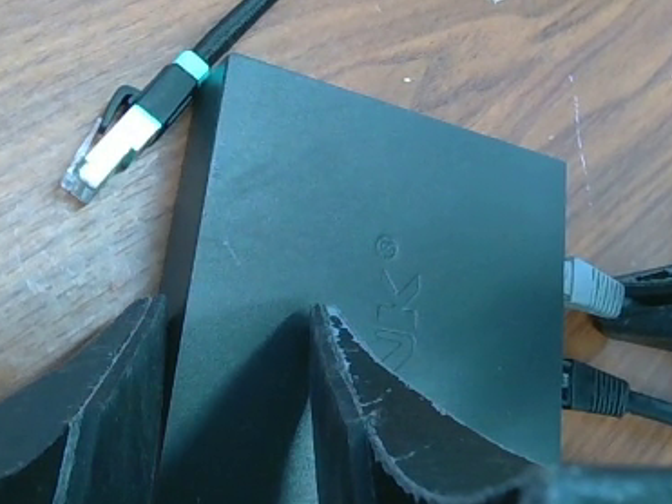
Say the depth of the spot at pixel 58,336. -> 15.2 centimetres
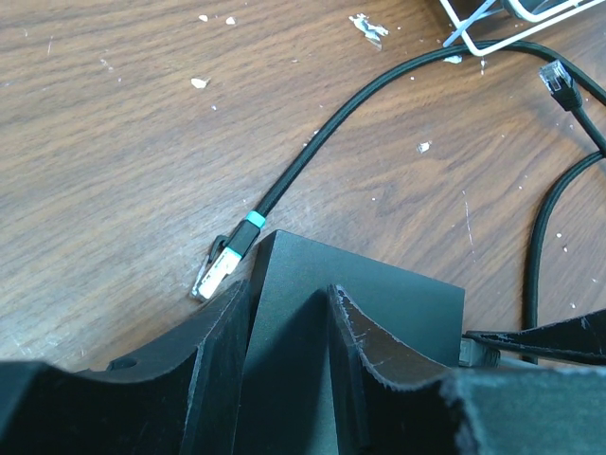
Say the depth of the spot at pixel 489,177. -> 23.9 centimetres
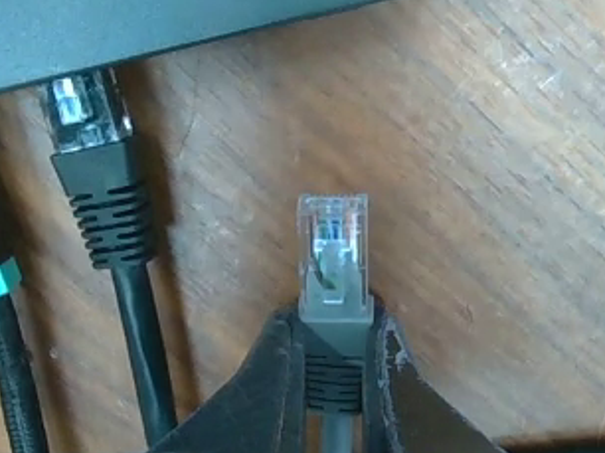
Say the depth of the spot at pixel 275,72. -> 14.0 centimetres
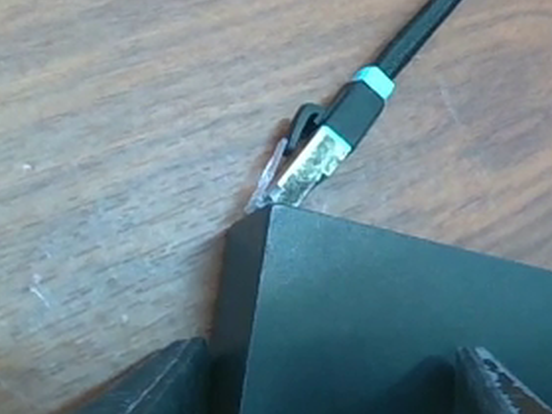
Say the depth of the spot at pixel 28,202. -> 15.2 centimetres
